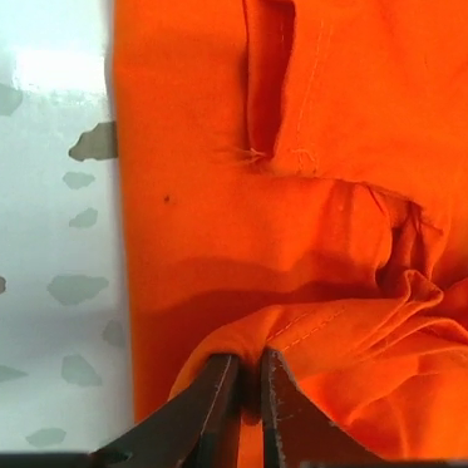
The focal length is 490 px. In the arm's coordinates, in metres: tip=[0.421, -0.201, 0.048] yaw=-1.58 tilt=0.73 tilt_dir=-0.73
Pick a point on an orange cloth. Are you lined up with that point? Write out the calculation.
Orange cloth: pixel (335, 132)
Where the gripper would land if lowered vertically: (216, 326)
Offset right in the picture ~ 0.043 m
Offset up in the picture ~ 0.063 m
Picture right, in the arm's axes = (cos(yaw), sin(yaw)) = (cos(-1.58), sin(-1.58)) = (-0.009, -1.000)
Picture up, in the arm's axes = (-sin(yaw), cos(yaw)) = (1.000, -0.009)
Move = offset right * picture right + offset up * picture up = 0.043 * (-0.009, -1.000) + 0.063 * (1.000, -0.009) = (0.063, -0.044) m
New position = tip + move = (0.421, -0.201) + (0.063, -0.044) = (0.484, -0.245) m
Length of the move = sqrt(0.063**2 + (-0.044)**2) = 0.077 m
Lined up (within 0.02 m)? 0.077 >= 0.02, so no
